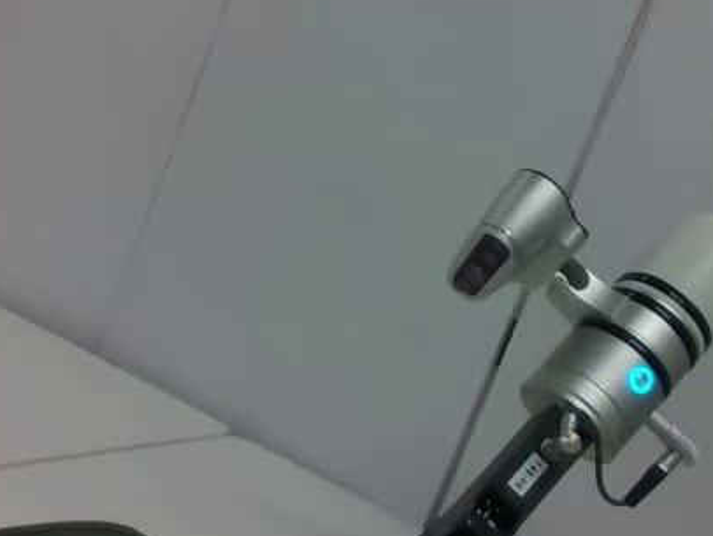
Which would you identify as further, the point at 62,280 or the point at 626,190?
the point at 62,280

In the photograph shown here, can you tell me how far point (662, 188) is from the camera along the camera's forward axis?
878 mm

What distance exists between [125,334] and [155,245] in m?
0.094

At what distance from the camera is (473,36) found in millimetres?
936

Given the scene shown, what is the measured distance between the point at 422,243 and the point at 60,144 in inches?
15.63

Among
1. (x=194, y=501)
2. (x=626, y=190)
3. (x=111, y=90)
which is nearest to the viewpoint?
(x=194, y=501)

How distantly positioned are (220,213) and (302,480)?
0.268m

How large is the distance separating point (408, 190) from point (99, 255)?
32.8cm

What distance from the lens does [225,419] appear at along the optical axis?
1.004 meters

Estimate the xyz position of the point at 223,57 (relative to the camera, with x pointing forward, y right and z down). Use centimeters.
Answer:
(102.3, -12.6, -20.1)

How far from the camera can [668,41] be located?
0.881m

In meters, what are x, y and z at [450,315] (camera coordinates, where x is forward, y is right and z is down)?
(0.934, 0.082, 0.042)

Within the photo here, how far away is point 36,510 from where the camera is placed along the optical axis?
0.627 m

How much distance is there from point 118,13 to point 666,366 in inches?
27.57

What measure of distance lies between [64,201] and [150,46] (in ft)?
0.586

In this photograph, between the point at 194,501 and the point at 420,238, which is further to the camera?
the point at 420,238

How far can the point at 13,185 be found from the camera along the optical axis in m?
1.101

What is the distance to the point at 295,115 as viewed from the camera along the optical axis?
39.10 inches

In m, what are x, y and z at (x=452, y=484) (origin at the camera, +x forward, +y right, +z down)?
(0.926, 0.083, 0.188)

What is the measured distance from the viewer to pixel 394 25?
0.963 meters

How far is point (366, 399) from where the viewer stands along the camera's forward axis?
0.958 metres

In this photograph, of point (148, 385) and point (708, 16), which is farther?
point (148, 385)

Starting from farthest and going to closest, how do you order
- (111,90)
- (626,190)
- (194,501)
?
(111,90)
(626,190)
(194,501)
